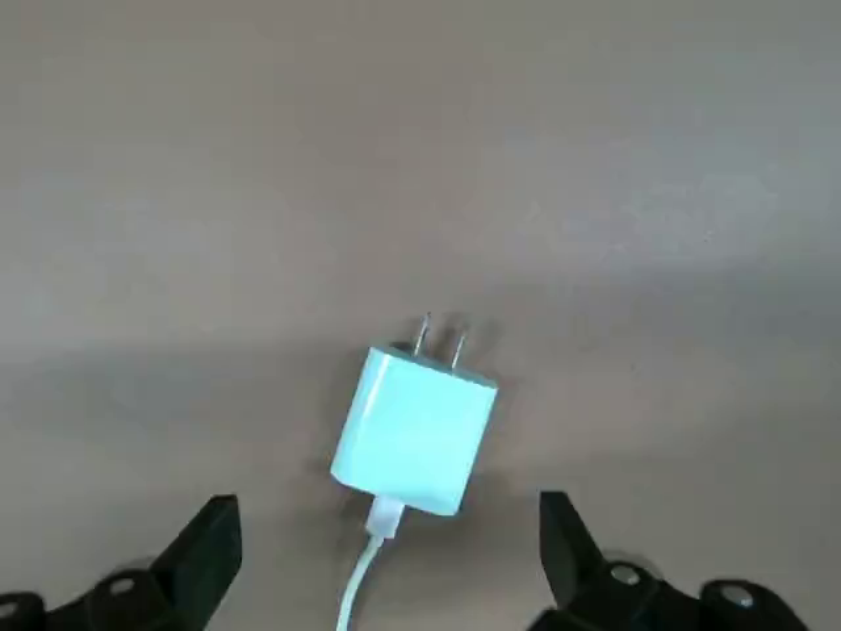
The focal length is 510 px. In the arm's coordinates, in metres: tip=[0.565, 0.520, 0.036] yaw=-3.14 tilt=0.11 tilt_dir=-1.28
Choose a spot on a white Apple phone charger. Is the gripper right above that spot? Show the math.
White Apple phone charger: at (414, 431)
Spot straight below the gripper: (394, 496)
Offset right in the picture ≈ 0.006 m
Offset up in the picture ≈ 0.020 m
Picture right, in the arm's axes = (cos(yaw), sin(yaw)) = (cos(-3.14), sin(-3.14)) = (-1.000, -0.002)
Picture up, in the arm's axes = (-sin(yaw), cos(yaw)) = (0.002, -1.000)
Move = offset right · picture right + offset up · picture up = 0.006 · (-1.000, -0.002) + 0.020 · (0.002, -1.000) = (-0.006, -0.020) m
Target = tip + move = (0.565, 0.520) + (-0.006, -0.020) = (0.559, 0.500) m
Distance to move = √((-0.006)² + (-0.020)²) = 0.021 m
Lined up (within 0.02 m)? 0.021 ≥ 0.02, so no
